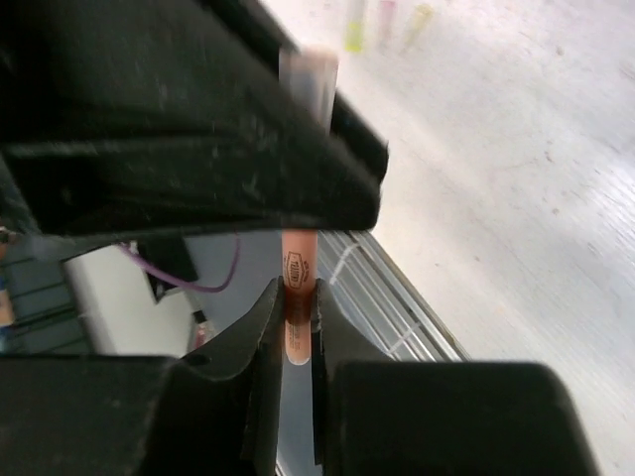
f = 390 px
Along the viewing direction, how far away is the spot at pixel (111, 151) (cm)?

8.1 cm.

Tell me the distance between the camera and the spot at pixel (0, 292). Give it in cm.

237.6 cm.

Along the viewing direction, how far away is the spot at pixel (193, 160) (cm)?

8.5 cm.

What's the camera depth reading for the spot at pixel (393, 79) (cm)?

30.3 cm.

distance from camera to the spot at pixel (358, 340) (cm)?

8.8 cm.

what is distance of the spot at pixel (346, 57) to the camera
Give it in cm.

33.4 cm.

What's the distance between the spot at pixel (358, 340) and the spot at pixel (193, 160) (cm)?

5.4 cm.

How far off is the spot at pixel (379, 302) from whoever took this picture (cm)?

39.2 cm.

